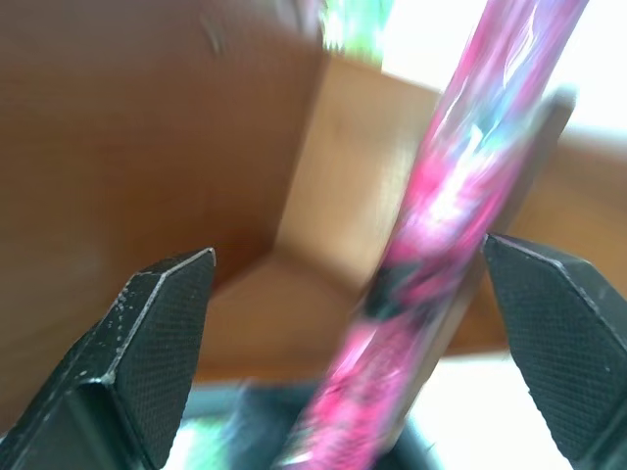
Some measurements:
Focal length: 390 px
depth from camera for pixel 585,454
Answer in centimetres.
7 cm or so.
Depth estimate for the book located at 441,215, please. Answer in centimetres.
That's 11 cm.
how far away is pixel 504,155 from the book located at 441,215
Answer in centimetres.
About 2 cm apart.
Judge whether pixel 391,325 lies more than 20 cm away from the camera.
No.
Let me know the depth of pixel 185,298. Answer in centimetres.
It's 8 cm away.
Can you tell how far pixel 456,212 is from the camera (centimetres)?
I'd say 11 cm.
